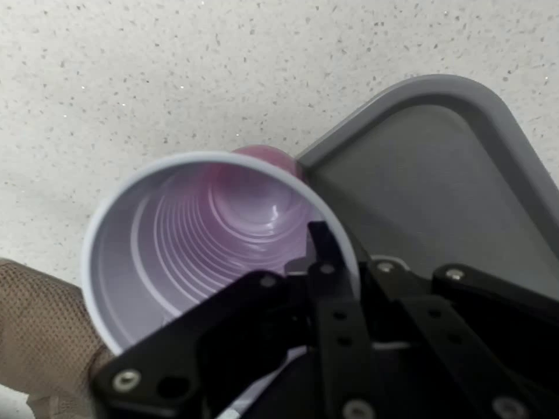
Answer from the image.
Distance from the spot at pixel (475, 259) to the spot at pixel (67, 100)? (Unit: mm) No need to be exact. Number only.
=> 311
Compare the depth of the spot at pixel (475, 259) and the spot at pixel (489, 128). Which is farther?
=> spot at pixel (475, 259)
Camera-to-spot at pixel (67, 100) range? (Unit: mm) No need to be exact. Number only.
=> 277
